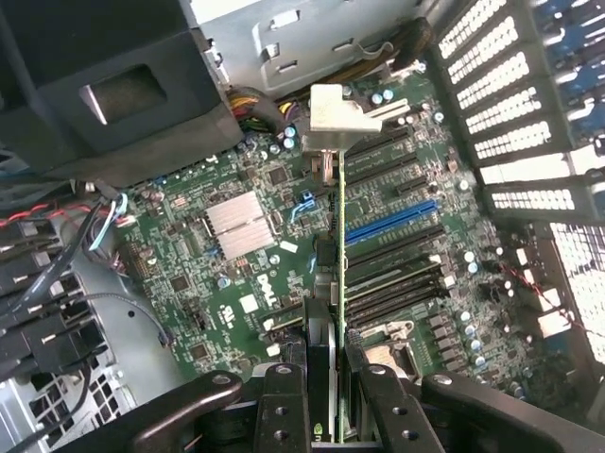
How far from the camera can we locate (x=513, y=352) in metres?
0.314

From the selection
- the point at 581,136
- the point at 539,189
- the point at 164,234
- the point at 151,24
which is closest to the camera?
the point at 151,24

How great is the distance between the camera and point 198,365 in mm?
306

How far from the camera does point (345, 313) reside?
30.3cm

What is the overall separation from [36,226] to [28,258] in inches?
0.94

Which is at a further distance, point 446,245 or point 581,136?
point 446,245

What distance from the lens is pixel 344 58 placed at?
0.263 metres

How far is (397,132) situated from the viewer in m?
0.293

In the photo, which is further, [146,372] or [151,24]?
[146,372]

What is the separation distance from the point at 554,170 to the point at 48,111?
0.265 metres

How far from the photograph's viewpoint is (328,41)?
0.221 meters

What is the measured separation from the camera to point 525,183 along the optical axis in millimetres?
247

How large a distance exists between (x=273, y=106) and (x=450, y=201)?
0.545 feet

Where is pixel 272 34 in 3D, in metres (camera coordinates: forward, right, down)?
(0.185, -0.014, -0.099)

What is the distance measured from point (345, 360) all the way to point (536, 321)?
0.234 metres

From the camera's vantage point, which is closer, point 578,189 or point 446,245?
point 578,189

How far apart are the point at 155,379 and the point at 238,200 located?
0.175 m

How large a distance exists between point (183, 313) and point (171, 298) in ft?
0.052

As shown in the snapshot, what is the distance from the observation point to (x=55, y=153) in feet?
0.573

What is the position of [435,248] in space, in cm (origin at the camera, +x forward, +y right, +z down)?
(30.7, 11.0, 1.4)

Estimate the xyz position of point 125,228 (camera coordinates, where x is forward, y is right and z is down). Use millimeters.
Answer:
(296, -141, -2)

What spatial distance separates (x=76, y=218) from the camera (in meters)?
0.282

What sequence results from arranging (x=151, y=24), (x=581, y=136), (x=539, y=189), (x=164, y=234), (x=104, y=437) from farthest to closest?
(x=164, y=234), (x=539, y=189), (x=581, y=136), (x=151, y=24), (x=104, y=437)
